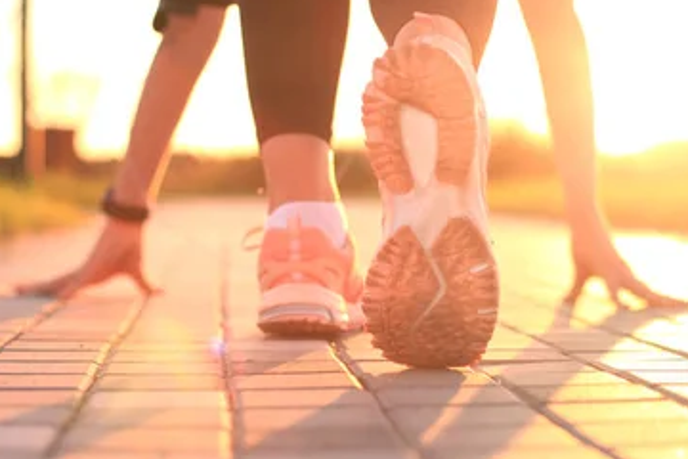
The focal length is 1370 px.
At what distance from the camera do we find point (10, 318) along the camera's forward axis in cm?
312

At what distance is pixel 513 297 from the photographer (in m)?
3.92

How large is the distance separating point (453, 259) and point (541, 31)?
4.66ft

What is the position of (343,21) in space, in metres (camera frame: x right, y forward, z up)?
(0.00, 2.64, 0.40)

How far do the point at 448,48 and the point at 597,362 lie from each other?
69cm

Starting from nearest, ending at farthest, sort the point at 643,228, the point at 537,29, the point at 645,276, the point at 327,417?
the point at 327,417
the point at 537,29
the point at 645,276
the point at 643,228

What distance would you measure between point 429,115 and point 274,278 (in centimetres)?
65

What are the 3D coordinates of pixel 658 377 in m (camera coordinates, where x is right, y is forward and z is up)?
(0.52, 2.27, -0.25)

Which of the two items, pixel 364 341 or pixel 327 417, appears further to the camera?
pixel 364 341

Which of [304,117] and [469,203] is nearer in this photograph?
[469,203]

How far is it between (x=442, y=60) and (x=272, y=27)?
57cm

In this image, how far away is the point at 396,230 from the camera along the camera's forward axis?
2134 millimetres

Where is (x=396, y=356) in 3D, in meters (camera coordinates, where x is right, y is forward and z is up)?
(0.09, 2.23, -0.21)

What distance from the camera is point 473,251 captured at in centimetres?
211

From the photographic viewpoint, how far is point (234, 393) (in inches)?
82.8

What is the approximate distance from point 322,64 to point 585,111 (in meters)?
1.04

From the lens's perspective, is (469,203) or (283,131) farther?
(283,131)

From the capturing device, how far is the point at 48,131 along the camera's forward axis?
2445cm

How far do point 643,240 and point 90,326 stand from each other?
20.5 ft

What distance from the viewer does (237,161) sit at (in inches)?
1290

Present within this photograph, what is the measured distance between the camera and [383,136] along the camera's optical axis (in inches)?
84.6

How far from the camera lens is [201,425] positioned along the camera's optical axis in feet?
6.05

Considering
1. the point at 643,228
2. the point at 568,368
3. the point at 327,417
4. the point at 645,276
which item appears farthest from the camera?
the point at 643,228
